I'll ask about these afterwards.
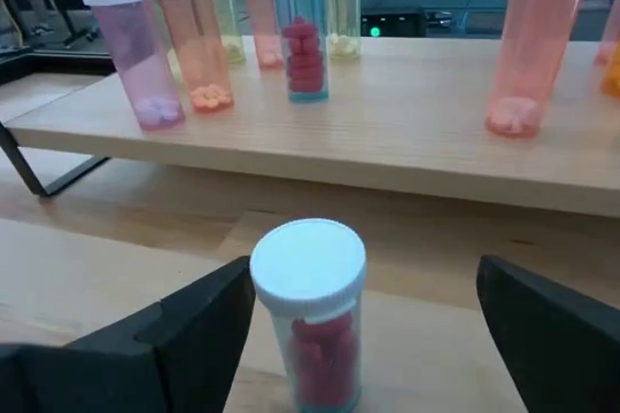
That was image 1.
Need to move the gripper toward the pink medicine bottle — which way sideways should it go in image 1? right
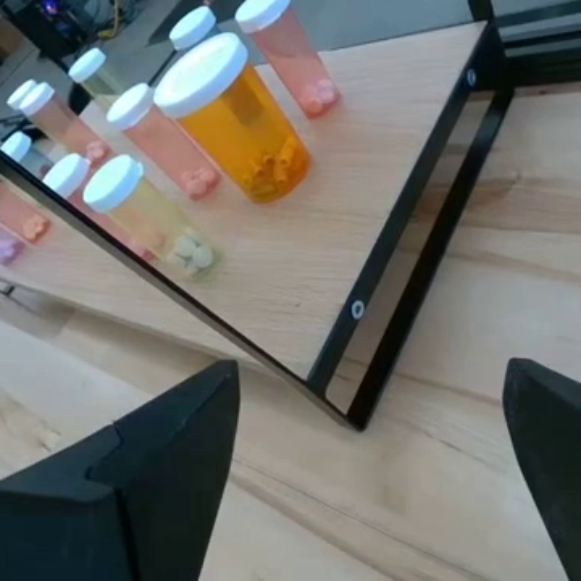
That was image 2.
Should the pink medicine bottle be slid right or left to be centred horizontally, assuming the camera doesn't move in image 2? right
